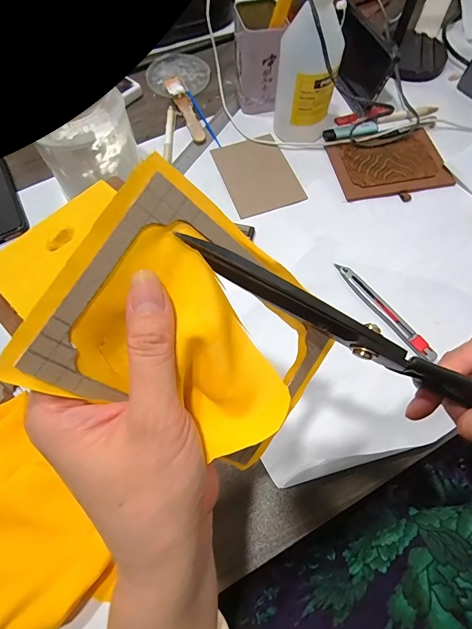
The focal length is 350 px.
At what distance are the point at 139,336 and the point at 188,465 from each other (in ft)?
0.19

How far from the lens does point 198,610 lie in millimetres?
177

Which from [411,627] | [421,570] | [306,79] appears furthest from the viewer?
[306,79]

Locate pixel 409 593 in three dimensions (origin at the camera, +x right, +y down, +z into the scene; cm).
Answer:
(10.4, 16.8, 21.0)

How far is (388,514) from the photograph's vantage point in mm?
329

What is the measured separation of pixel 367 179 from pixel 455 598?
452 mm

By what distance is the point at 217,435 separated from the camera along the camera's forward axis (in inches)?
6.48

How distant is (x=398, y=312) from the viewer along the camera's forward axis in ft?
1.31

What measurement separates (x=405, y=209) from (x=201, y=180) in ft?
0.93

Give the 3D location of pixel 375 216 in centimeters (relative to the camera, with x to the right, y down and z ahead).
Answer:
(18.3, -12.9, 46.0)

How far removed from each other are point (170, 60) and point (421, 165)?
1.491ft

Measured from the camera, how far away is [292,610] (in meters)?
0.25

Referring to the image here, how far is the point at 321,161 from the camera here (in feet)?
1.66

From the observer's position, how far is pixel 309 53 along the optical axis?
16.53 inches

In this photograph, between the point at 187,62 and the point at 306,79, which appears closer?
the point at 306,79

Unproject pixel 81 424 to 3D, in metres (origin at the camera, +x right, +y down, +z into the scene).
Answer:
(-0.065, 0.046, 0.147)

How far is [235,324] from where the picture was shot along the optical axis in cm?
16.7

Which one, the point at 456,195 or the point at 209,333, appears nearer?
the point at 209,333

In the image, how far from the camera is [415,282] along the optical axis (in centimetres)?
42.3

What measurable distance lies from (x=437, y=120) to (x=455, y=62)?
0.16 metres

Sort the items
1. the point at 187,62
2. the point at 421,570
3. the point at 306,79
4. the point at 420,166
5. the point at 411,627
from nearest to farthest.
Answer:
the point at 411,627 → the point at 421,570 → the point at 306,79 → the point at 420,166 → the point at 187,62

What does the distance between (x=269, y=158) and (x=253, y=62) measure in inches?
5.07

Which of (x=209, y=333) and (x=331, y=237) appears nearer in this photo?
(x=209, y=333)
